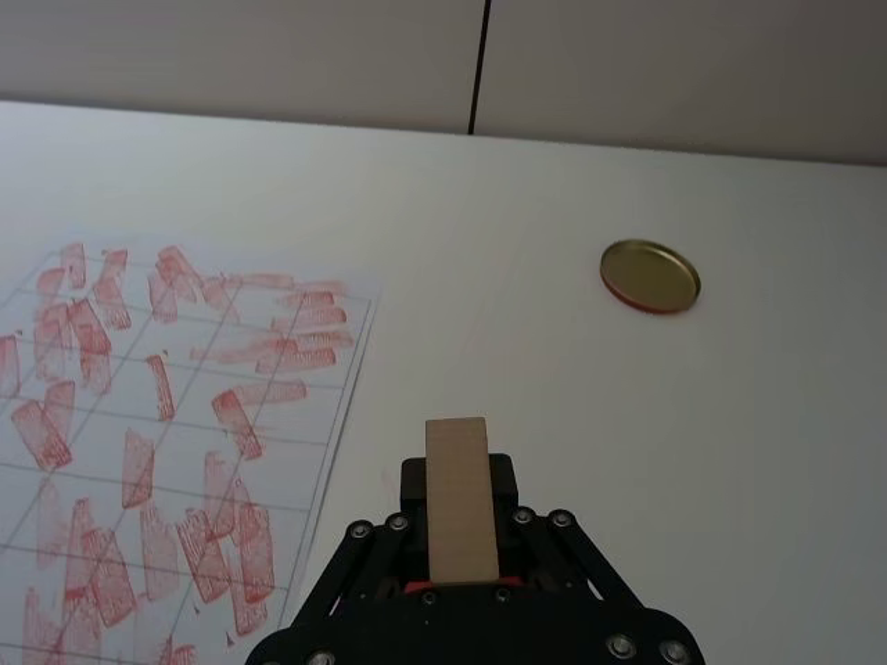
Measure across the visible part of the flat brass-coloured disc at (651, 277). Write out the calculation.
Real size ≈ 6.5 cm
Endpoints: (603, 253), (696, 300)
Size in pixels = √((696 − 603)² + (300 − 253)²) = 104 px
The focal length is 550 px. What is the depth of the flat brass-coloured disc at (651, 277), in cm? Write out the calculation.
Distance = focal length × real size / size in pixels = 550 × 6.5 / 104 = 34.4 cm
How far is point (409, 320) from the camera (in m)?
0.315
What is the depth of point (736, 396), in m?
0.301
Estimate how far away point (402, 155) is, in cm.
42.0
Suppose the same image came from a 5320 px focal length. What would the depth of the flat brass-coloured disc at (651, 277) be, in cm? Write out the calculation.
Distance = focal length × real size / size in pixels = 5320 × 6.5 / 104 = 332.5 cm
